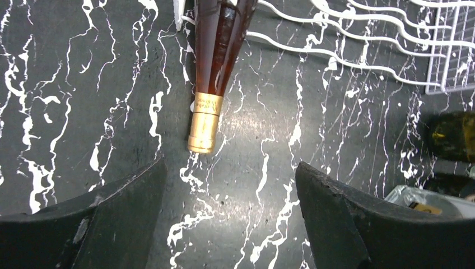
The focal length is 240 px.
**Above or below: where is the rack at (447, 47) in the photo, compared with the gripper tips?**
Above.

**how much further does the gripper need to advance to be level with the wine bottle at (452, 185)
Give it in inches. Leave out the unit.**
3.1

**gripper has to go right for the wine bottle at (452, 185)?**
Yep.

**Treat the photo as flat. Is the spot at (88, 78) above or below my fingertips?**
Above.

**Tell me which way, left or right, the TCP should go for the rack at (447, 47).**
right

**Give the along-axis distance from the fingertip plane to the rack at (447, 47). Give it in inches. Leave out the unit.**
10.0

